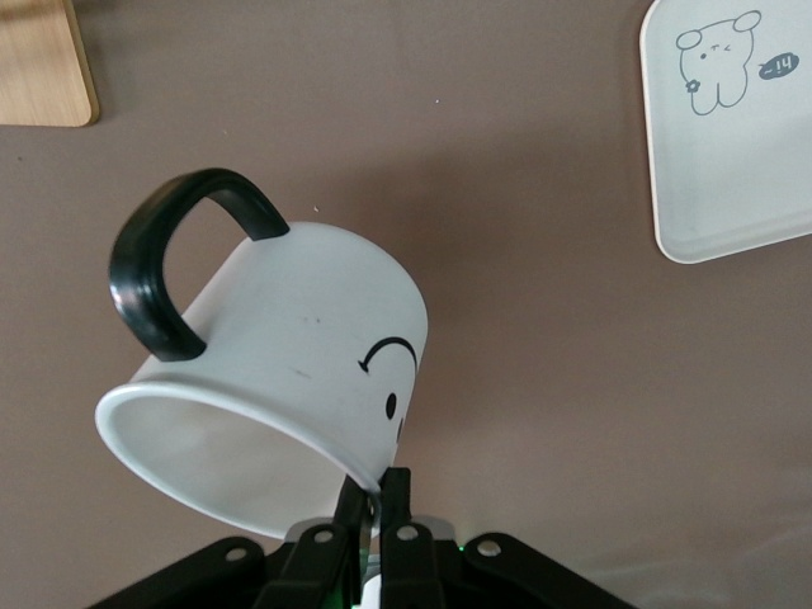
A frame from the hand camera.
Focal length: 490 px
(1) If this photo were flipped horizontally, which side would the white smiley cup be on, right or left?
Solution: right
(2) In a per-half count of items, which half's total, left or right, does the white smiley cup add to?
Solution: left
